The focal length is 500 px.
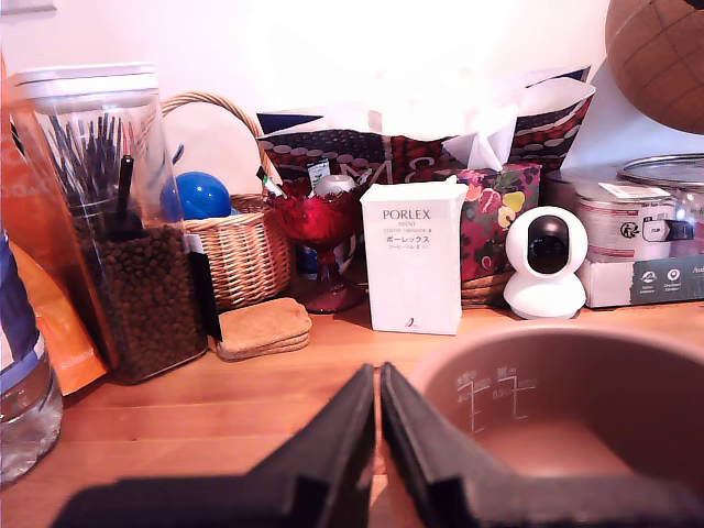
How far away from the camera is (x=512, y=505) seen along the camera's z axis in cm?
5.3

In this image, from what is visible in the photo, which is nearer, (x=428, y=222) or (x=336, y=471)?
(x=336, y=471)

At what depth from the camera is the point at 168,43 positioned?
25.23 inches

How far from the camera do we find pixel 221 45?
63.5 centimetres

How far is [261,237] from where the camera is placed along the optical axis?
516mm

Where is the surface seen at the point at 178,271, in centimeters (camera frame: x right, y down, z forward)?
(-15.1, 0.8, 42.5)

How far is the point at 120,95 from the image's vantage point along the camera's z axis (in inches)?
14.58

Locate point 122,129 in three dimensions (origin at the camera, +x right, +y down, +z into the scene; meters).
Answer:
(-0.175, -0.100, 0.377)

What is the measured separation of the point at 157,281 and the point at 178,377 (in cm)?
8.6

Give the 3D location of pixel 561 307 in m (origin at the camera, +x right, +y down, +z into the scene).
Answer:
(0.184, 0.041, 0.448)

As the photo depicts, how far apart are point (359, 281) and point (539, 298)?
188 millimetres

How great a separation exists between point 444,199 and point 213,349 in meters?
0.251

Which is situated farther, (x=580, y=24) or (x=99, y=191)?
(x=580, y=24)

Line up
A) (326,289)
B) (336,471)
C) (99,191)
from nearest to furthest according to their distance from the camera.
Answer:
1. (336,471)
2. (99,191)
3. (326,289)

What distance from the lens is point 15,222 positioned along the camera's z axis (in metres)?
0.414

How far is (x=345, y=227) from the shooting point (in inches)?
20.09

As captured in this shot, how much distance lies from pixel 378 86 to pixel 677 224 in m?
0.367

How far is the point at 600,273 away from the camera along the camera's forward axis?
464 mm

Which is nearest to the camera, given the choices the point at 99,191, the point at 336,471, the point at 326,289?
the point at 336,471

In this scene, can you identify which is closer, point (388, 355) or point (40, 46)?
point (388, 355)

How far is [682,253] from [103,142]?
0.498 m

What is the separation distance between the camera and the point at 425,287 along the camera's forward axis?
433mm

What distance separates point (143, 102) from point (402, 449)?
0.374 metres
